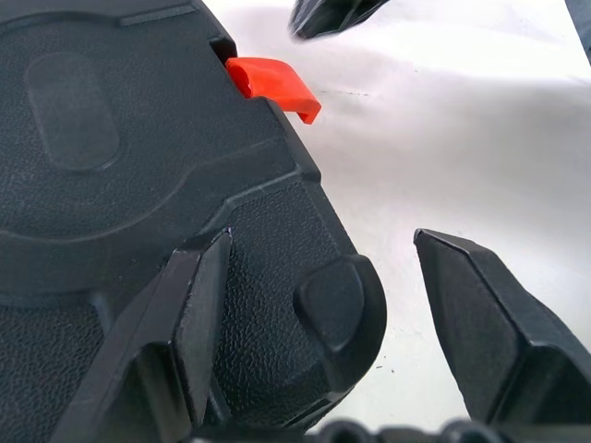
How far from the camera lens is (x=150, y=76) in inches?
4.94

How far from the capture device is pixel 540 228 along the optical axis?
0.171 metres

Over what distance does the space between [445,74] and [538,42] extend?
0.283ft

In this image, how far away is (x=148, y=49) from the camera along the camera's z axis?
0.430 ft

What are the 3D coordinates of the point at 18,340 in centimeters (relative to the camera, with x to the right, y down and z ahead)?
(-6.3, 2.7, 8.2)

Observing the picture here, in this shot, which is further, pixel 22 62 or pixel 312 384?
pixel 22 62

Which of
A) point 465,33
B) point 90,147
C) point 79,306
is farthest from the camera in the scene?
point 465,33

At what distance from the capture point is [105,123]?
0.113 meters

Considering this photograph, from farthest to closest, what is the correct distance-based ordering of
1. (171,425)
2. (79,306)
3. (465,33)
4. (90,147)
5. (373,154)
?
(465,33) > (373,154) > (90,147) > (79,306) > (171,425)

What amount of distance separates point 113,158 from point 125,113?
18mm

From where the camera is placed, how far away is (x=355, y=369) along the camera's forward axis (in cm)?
9.8

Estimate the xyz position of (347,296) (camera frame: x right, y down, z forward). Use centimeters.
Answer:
(1.5, 2.1, 10.2)

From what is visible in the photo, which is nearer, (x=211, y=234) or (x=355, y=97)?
(x=211, y=234)

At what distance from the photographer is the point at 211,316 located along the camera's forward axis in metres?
0.085

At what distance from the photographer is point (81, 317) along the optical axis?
0.283 ft

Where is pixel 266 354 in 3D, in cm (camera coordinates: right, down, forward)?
(-0.8, 3.4, 9.4)

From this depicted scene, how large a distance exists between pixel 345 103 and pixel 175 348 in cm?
16.5

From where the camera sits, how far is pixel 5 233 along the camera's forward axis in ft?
0.301

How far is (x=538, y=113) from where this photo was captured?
0.209 meters

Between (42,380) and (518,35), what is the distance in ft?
1.022

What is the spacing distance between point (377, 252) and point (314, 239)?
0.176ft

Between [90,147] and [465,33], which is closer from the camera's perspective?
[90,147]

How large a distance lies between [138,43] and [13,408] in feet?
0.390
